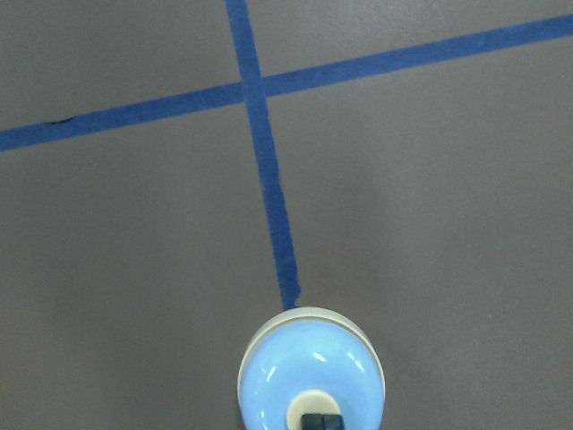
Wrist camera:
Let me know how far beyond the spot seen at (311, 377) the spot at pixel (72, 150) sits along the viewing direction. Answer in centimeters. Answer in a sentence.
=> From the camera, the spot at pixel (72, 150) is more distant than the spot seen at (311, 377) by 4.5cm.
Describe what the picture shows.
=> A light blue, shiny round object with a pale center and rim sits on a gray surface marked with crossing blue strips, with a dark tip reaching in at the bottom edge.
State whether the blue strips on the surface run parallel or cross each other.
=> They cross each other.
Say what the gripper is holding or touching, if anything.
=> The dark tip at the bottom edge is over the pale center of a light blue round object, but it isn't clear whether it is touching it.
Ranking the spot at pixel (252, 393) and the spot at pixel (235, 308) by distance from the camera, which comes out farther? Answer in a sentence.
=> Looking at the spot at pixel (252, 393) and the spot at pixel (235, 308), the one further back is the spot at pixel (235, 308).
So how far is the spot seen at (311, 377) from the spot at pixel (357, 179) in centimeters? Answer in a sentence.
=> The vector from the spot seen at (311, 377) to the spot at pixel (357, 179) has a length of 9.1cm.
